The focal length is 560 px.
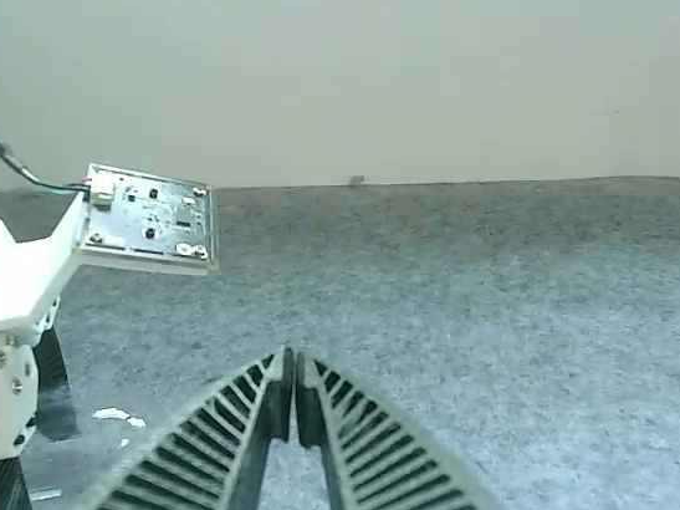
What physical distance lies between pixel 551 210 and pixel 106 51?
33.3 centimetres

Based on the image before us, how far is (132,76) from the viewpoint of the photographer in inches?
15.81

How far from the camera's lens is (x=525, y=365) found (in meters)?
0.28

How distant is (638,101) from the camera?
407 mm

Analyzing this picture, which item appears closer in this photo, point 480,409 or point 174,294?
point 480,409

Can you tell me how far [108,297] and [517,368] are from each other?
23.2 centimetres

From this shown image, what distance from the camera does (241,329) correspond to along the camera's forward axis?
0.30 meters

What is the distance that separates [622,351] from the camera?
0.929 feet

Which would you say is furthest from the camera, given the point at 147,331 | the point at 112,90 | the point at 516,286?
the point at 112,90

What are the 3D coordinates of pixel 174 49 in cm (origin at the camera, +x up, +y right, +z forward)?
(14.3, -11.5, 39.0)

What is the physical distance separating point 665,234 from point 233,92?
312mm

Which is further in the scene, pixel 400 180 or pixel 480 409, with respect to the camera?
pixel 400 180

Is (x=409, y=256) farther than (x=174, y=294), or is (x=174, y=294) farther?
(x=409, y=256)

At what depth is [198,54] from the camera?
0.39 meters

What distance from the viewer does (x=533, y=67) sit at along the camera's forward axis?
395mm

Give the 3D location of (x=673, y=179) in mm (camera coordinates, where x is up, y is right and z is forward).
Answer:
(58, 256, 434)

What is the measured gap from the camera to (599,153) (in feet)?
1.41

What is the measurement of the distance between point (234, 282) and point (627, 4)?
12.31 inches

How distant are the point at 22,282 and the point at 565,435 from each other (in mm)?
215

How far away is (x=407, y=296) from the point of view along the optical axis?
324 mm

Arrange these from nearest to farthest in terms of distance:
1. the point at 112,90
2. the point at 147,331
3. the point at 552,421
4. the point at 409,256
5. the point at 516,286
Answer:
the point at 552,421, the point at 147,331, the point at 516,286, the point at 409,256, the point at 112,90

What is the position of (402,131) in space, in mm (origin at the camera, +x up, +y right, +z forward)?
(93, 47, 421)

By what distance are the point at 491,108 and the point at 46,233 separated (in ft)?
1.08
